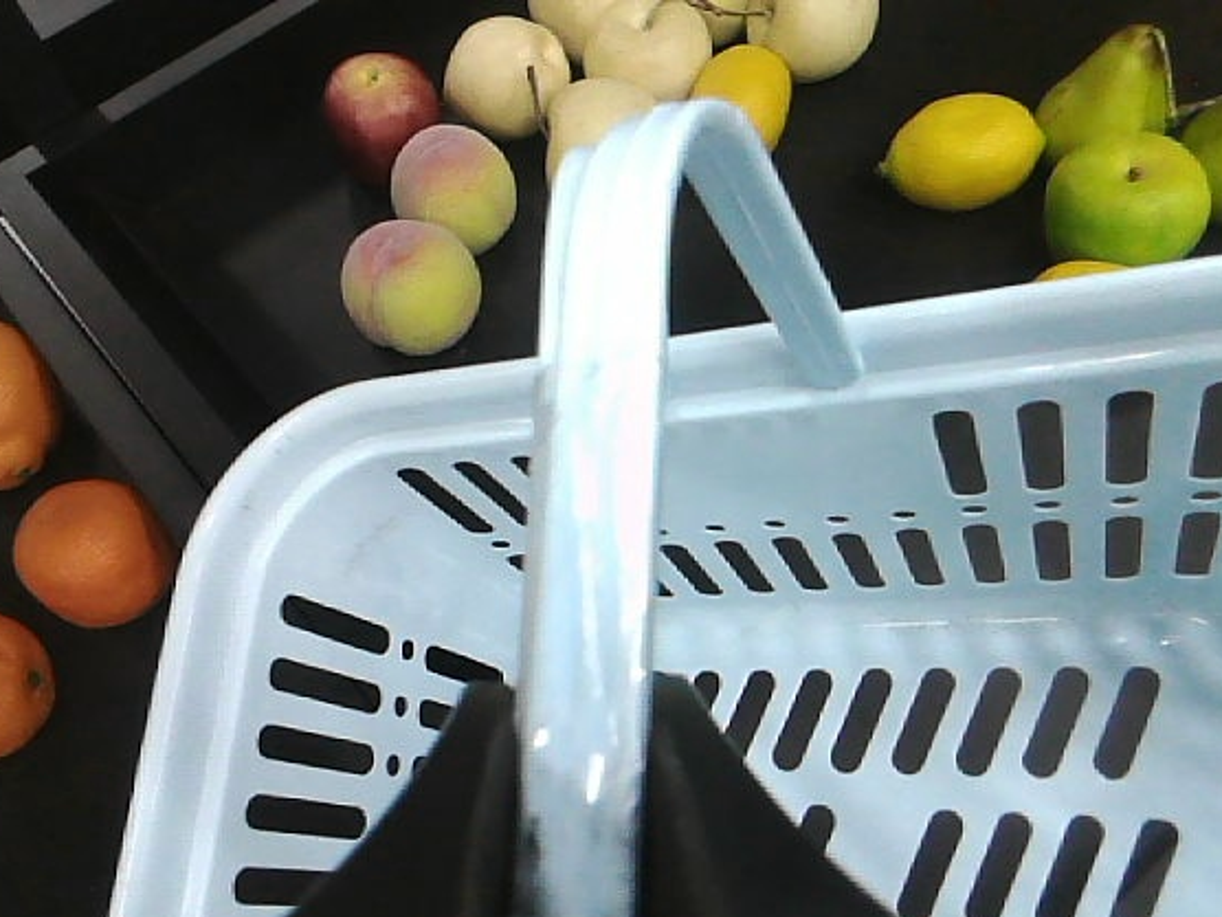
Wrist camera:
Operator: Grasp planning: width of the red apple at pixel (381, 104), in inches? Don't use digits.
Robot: three inches
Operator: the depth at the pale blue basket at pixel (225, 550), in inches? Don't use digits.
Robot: ten inches
